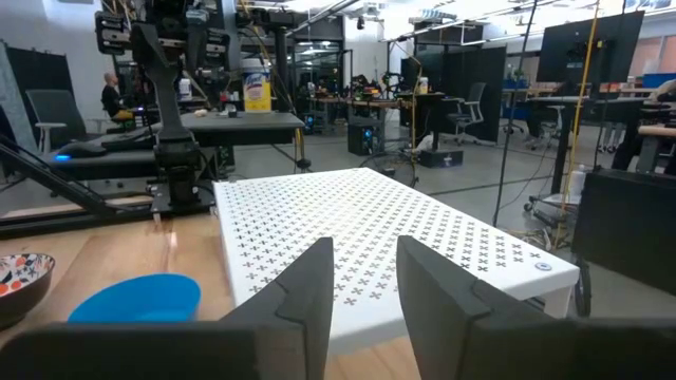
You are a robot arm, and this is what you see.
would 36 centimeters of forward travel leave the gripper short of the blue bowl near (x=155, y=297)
No
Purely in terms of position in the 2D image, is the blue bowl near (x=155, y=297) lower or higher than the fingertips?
In the 2D image, the blue bowl near (x=155, y=297) appears lower than the fingertips.
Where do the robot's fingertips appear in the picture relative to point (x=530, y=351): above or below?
In the picture, the robot's fingertips are above point (x=530, y=351).
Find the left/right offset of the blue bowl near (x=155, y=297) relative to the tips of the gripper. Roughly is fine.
It comes to 22 centimeters to the left.
